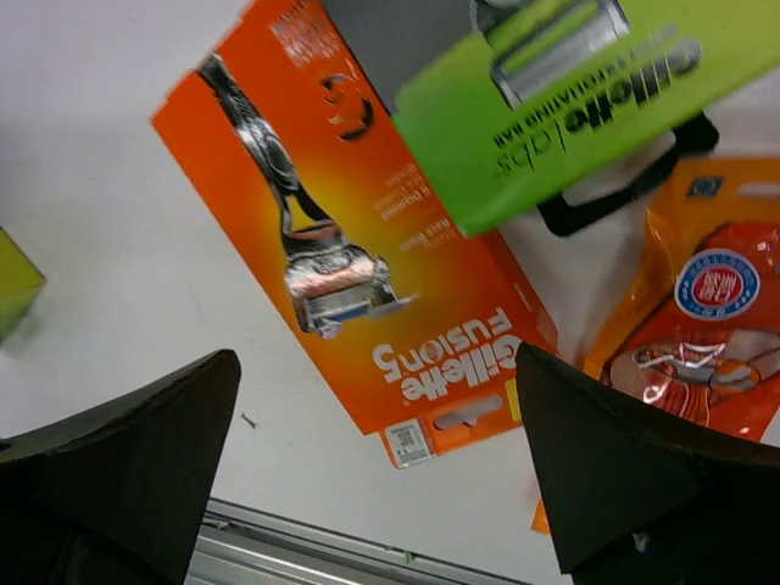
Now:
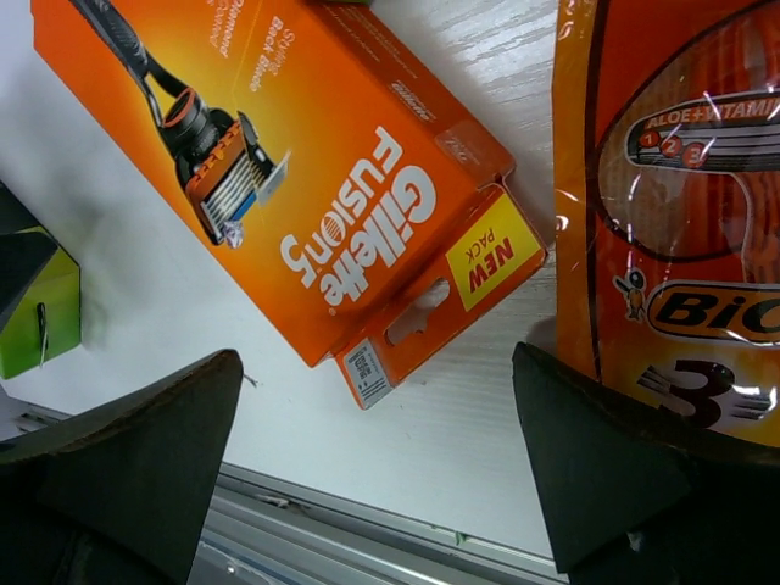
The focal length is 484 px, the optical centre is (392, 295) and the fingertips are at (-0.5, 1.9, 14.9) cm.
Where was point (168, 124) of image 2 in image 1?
[296, 236]
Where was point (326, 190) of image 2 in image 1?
[436, 328]
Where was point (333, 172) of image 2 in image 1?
[448, 319]
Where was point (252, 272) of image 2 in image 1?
[336, 359]
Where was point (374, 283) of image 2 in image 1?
[453, 393]
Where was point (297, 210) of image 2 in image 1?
[404, 332]
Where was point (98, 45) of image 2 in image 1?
[240, 155]
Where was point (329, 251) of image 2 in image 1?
[421, 364]
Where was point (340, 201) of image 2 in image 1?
[446, 338]
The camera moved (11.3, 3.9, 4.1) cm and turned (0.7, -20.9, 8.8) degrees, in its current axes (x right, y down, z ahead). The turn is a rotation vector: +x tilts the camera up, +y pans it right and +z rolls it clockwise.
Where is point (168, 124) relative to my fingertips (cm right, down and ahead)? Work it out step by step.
Match in image 1: (296, 236)
Lens distortion: small
Corrected for the turn = (296, 236) rotated by (-0.7, 20.9, -8.8) degrees = (466, 244)
Parallax in x = 466 - 168 = 298 px
Pixels from centre = 466 - 392 = 74 px
Depth = (focal length * move right - pixels from centre * move ahead) / parallax = (484 * 11.3 - 74 * 4.1) / 298 = (5469.2 - 303.4) / 298 = 5165.8 / 298 = 17.3 cm
Right of the camera = (x - centre x) * depth / focal length = (168 - 392) * 17.3 / 484 = -8.0 cm
Down from the camera = (y - centre y) * depth / focal length = (124 - 295) * 17.3 / 484 = -6.1 cm
Offset = (right, down, depth) - fingertips = (-8.0, -6.1, 17.3) - (-0.5, 1.9, 14.9) = (-7.5, -8.0, 2.4) cm
Between the fingers? no
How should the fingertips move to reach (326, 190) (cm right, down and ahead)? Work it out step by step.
Match in image 1: (436, 328)
Lens distortion: small
Corrected for the turn = (436, 328) rotated by (-0.7, 20.9, -8.8) degrees = (634, 315)
Parallax in x = 634 - 326 = 308 px
Pixels from centre = 634 - 392 = 242 px
Depth = (focal length * move right - pixels from centre * move ahead) / parallax = (484 * 11.3 - 242 * 4.1) / 308 = (5469.2 - 992.2) / 308 = 4477 / 308 = 14.5 cm
Right of the camera = (x - centre x) * depth / focal length = (326 - 392) * 14.5 / 484 = -2.0 cm
Down from the camera = (y - centre y) * depth / focal length = (190 - 295) * 14.5 / 484 = -3.1 cm
Offset = (right, down, depth) - fingertips = (-2.0, -3.1, 14.5) - (-0.5, 1.9, 14.9) = (-1.5, -5.0, -0.4) cm
Between the fingers? no
